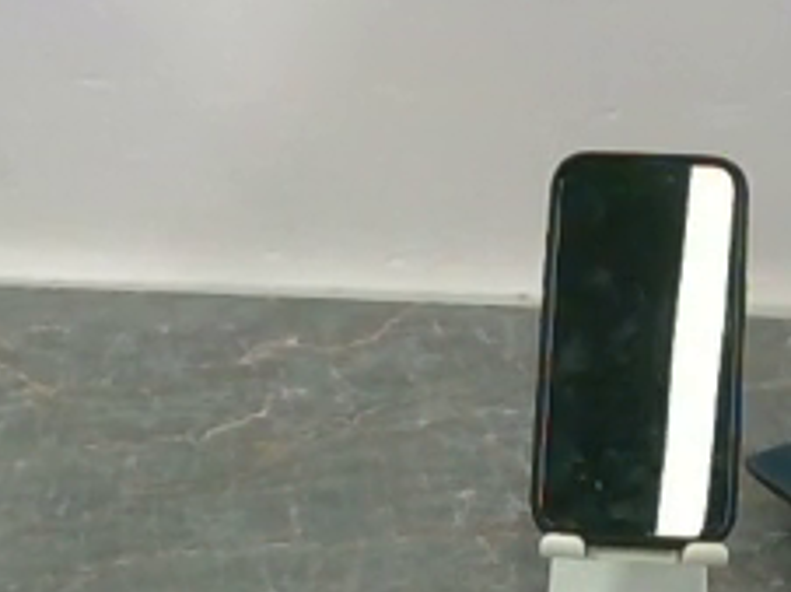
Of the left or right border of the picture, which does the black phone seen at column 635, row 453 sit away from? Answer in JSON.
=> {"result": "left"}
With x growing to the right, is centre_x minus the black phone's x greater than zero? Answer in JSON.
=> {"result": "no"}
